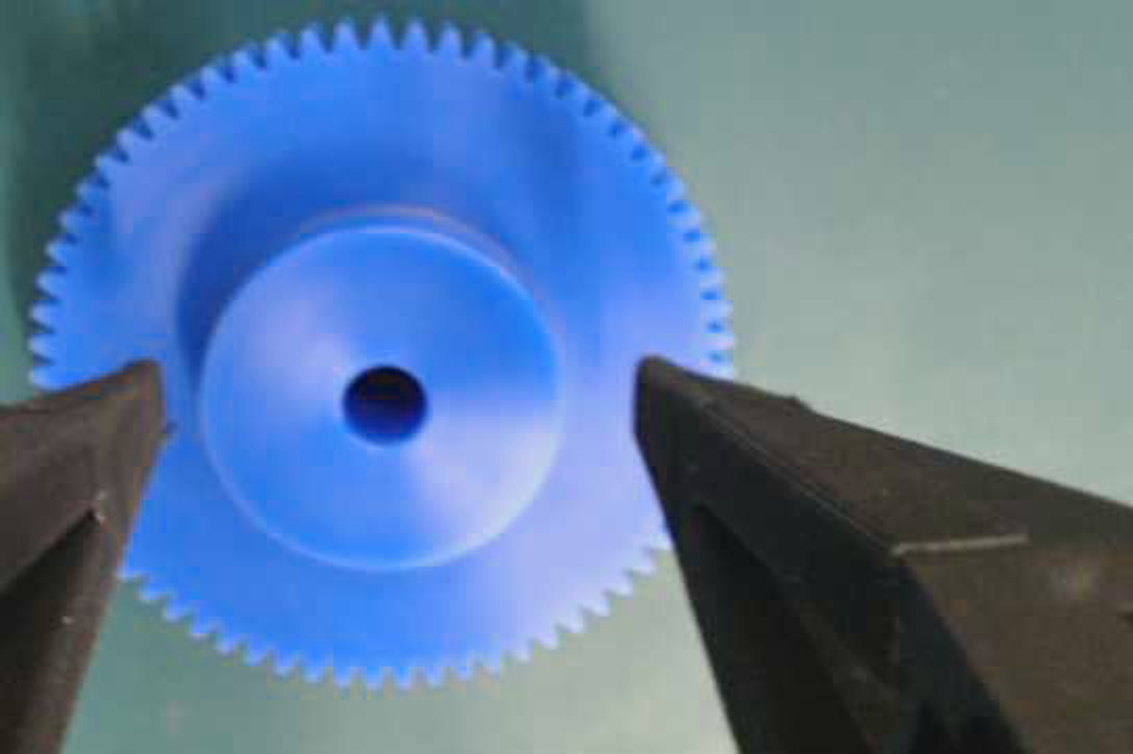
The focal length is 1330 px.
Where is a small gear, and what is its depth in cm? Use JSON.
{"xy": [398, 259], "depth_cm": 18.2}
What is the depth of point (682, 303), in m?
0.19
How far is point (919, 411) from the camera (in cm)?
21.6
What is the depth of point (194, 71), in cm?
19.7
